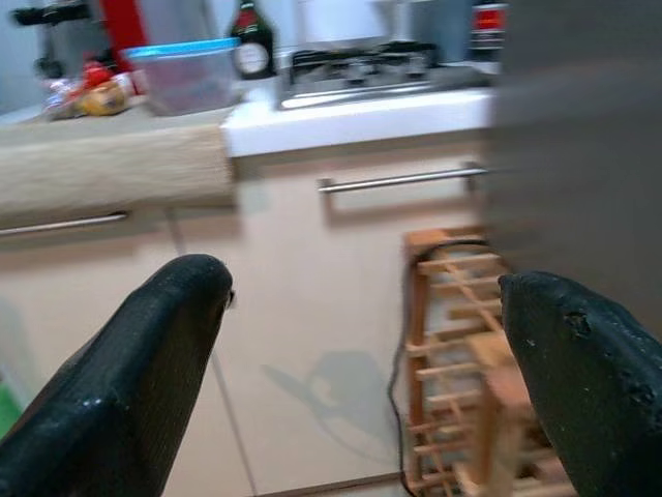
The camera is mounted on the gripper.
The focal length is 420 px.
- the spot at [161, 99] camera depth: 524 mm.
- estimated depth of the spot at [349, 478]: 790 mm.
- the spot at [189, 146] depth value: 450 mm.
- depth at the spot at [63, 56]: 832 mm.
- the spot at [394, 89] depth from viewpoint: 500 mm.
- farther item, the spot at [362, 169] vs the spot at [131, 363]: The spot at [362, 169].
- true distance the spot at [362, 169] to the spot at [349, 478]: 609 mm.
